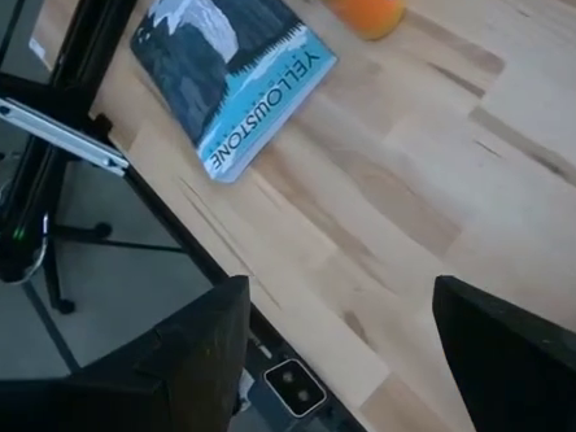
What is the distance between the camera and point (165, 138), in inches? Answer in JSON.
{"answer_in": 18.1}
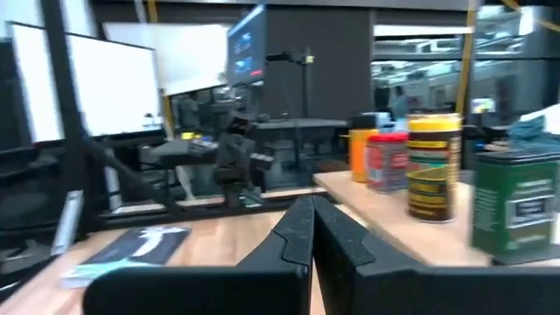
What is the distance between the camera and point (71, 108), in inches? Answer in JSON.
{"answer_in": 25.6}
